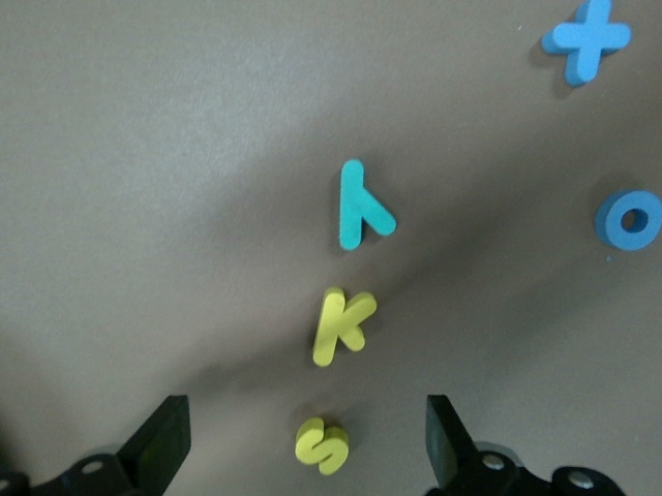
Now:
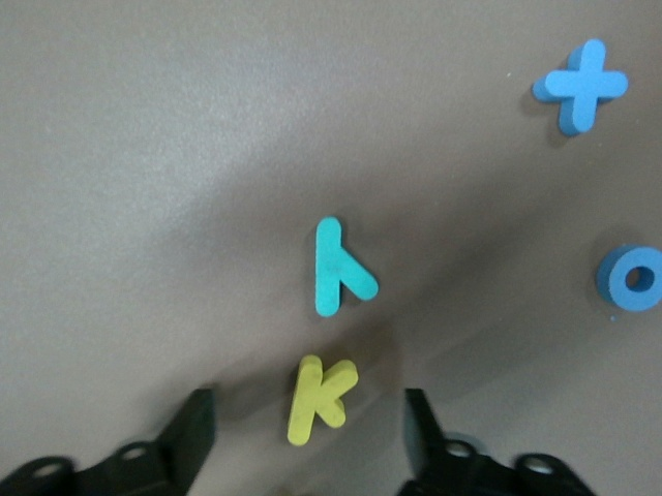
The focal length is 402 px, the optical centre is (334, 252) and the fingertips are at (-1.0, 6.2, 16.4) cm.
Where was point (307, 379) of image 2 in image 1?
[331, 306]
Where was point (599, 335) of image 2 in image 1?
[596, 274]
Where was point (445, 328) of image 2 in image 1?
[456, 264]
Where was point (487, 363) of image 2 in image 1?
[493, 298]
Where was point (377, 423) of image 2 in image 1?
[393, 349]
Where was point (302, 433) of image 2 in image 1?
[326, 355]
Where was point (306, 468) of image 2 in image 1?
[329, 388]
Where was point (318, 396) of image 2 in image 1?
[340, 322]
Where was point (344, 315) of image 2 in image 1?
[366, 249]
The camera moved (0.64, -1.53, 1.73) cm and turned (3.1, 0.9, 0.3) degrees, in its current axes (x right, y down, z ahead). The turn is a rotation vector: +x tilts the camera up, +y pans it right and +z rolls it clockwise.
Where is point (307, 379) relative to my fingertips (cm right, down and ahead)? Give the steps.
Match in image 1: (331, 306)
Lens distortion: small
Without the rotation = (331, 306) rotated by (-3.1, -0.9, -0.3) degrees = (325, 328)
Parallax in y = 328 - 379 = -51 px
Pixels from centre = 328 - 252 = 76 px
Depth = (focal length × move down - pixels from centre × move ahead) / parallax = (402 × (-1.53) - 76 × 1.73) / (-51) = (-615.06 - 131.48) / (-51) = -746.54 / (-51) = 14.6 cm
Right of the camera = (x - centre x) × depth / focal length = (307 - 334) × 14.6 / 402 = -1.0 cm
Down from the camera = (y - centre y) × depth / focal length = (379 - 252) × 14.6 / 402 = 4.6 cm
From the fingertips = (right, down, depth) - fingertips = (-1.0, 4.6, 14.6) - (-1.0, 6.2, 16.4) = (0.0, -1.6, -1.8) cm
Between the fingers? maybe
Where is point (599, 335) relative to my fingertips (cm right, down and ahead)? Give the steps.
Match in image 1: (596, 274)
Lens distortion: small
Without the rotation = (596, 274) rotated by (-3.1, -0.9, -0.3) degrees = (588, 294)
Parallax in y = 294 - 335 = -41 px
Pixels from centre = 294 - 252 = 42 px
Depth = (focal length × move down - pixels from centre × move ahead) / parallax = (402 × (-1.53) - 42 × 1.73) / (-41) = (-615.06 - 72.66) / (-41) = -687.72 / (-41) = 16.8 cm
Right of the camera = (x - centre x) × depth / focal length = (599 - 334) × 16.8 / 402 = 11.1 cm
Down from the camera = (y - centre y) × depth / focal length = (335 - 252) × 16.8 / 402 = 3.5 cm
From the fingertips = (right, down, depth) - fingertips = (11.1, 3.5, 16.8) - (-1.0, 6.2, 16.4) = (12.1, -2.7, 0.4) cm
Between the fingers? no
